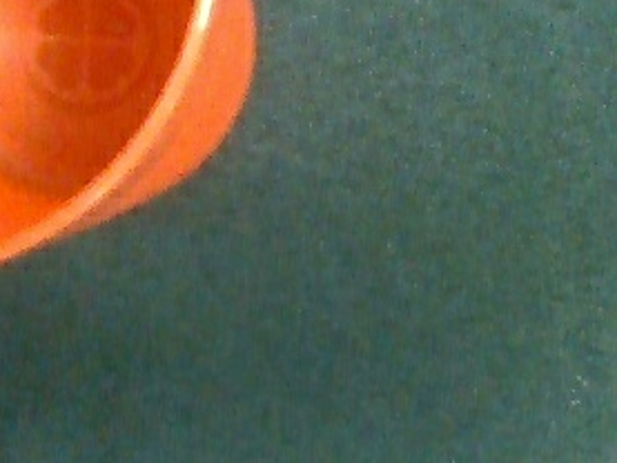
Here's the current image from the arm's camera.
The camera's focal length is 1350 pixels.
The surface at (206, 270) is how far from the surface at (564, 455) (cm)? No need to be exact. 7cm.
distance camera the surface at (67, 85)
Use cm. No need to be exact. 24cm.
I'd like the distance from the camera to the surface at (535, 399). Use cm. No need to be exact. 23cm.
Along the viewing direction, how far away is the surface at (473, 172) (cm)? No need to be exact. 23cm.
